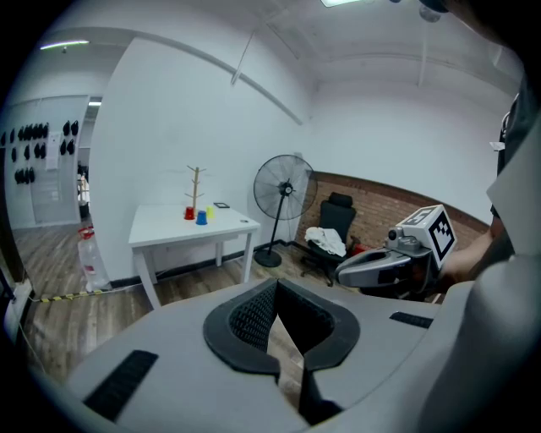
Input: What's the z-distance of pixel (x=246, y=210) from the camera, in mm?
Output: 1612
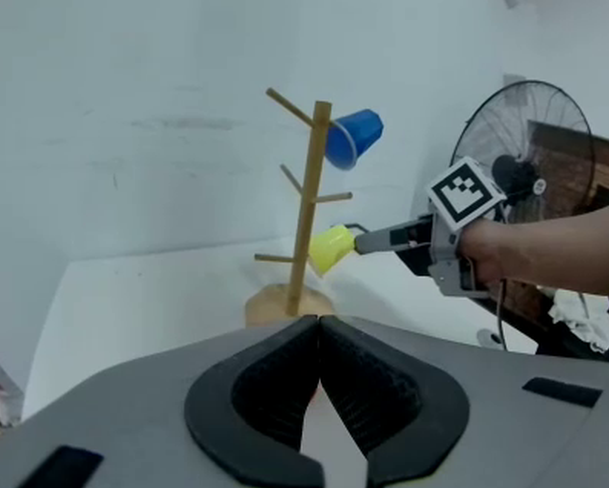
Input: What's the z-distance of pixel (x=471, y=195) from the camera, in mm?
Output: 218
